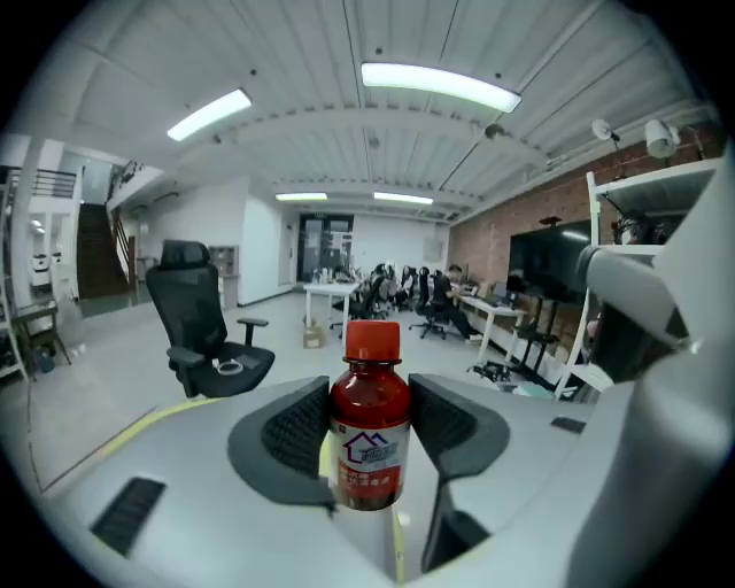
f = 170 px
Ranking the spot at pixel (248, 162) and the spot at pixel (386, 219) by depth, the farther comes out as the spot at pixel (386, 219).
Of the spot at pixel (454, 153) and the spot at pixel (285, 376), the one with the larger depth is the spot at pixel (454, 153).
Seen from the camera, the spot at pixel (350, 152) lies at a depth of 7.4 ft.
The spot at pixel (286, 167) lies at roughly 8.7 ft from the camera.
